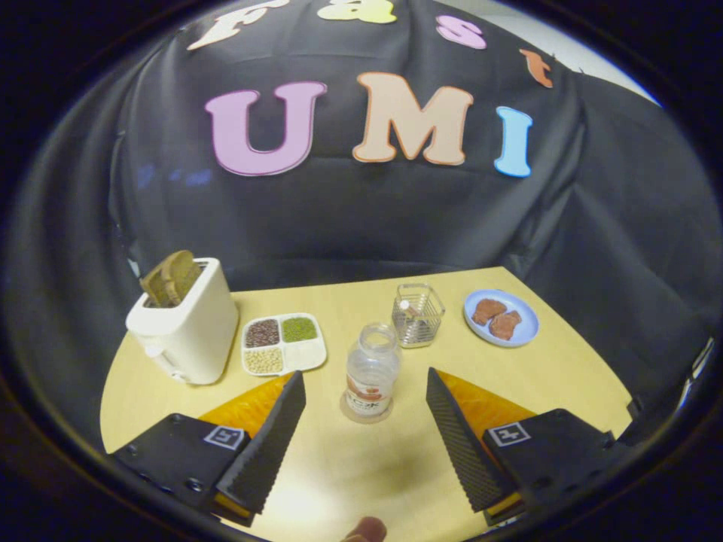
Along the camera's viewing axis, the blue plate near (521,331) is 45.1 cm out.
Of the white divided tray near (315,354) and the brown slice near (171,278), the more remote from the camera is the white divided tray.
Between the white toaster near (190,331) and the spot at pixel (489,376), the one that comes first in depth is the white toaster near (190,331).
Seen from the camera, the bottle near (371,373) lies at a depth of 22.7 cm.
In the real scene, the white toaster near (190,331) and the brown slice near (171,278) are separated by 10.3 cm, point to point.
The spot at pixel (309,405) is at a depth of 31.0 cm.
